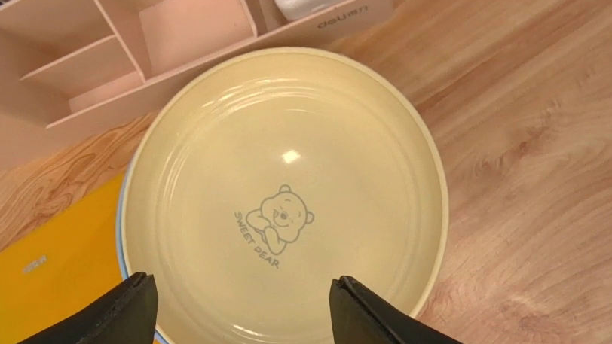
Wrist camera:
Operator: For the cream plate at (286, 193) to end up at the peach organizer at (105, 62), does it shift right or left?
Robot: left
Operator: Toward the peach organizer at (105, 62) in the image: is the cream plate at (286, 193) moved up or down?
Robot: up
Operator: After the gripper moves 0.4 m in its pointing direction, are the fingertips beyond the point level with the peach organizer at (105, 62)? (Y/N)
Robot: Y
